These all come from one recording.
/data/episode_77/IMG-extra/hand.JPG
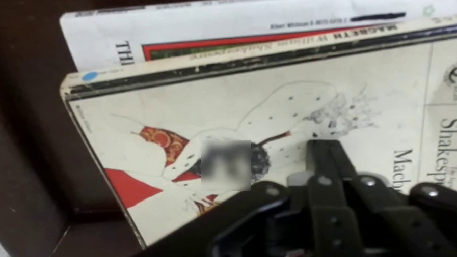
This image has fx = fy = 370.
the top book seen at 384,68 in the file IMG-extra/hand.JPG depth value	141 mm.
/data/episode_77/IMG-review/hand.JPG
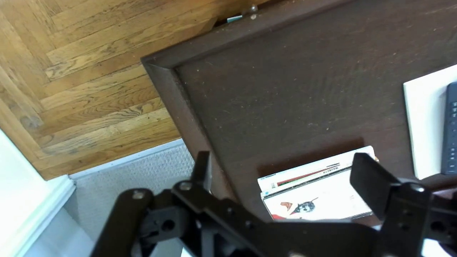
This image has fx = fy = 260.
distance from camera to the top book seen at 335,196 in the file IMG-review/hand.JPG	440 mm.
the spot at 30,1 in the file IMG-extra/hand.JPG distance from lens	173 mm.
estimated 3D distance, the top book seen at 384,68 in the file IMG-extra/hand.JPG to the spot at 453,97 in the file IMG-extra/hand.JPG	33 mm.
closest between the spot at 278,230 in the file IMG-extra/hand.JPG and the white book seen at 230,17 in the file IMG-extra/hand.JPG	The spot at 278,230 in the file IMG-extra/hand.JPG.
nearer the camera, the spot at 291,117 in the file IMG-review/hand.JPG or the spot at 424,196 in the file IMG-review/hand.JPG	The spot at 424,196 in the file IMG-review/hand.JPG.
